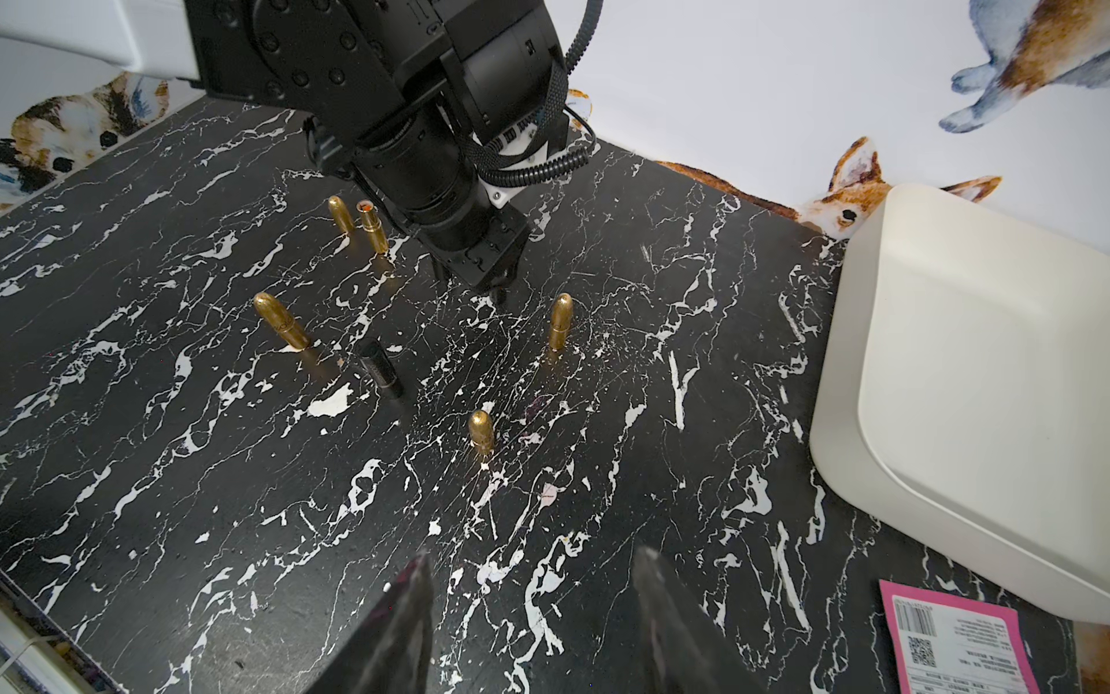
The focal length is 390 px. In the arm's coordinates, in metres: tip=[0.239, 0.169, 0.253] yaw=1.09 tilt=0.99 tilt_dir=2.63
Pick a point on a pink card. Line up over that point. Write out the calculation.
Pink card: pixel (955, 643)
Going straight down, the gripper lands at: (524, 586)
Gap right in the image: about 0.340 m
Gap up in the image: about -0.031 m
Image right, in the arm's axes = (cos(yaw), sin(yaw)) = (cos(1.09), sin(1.09)) = (0.462, 0.887)
Image up, in the arm's axes = (-sin(yaw), cos(yaw)) = (-0.887, 0.462)
Move = gap right * image right + gap up * image up = 0.340 * (0.462, 0.887) + (-0.031) * (-0.887, 0.462) = (0.185, 0.287) m
New position = tip + move = (0.239, 0.169) + (0.185, 0.287) = (0.424, 0.456) m
Length of the move = sqrt(0.185^2 + 0.287^2) = 0.341 m
Lined up already (within 0.02 m)? 0.341 >= 0.02, so no
